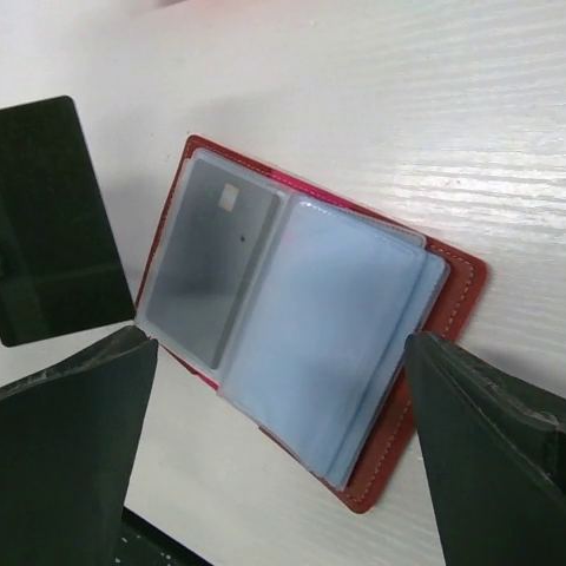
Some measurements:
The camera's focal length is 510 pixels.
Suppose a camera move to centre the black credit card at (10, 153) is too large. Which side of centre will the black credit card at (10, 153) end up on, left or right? right
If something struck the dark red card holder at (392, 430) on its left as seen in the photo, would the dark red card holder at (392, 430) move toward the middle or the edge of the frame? the edge
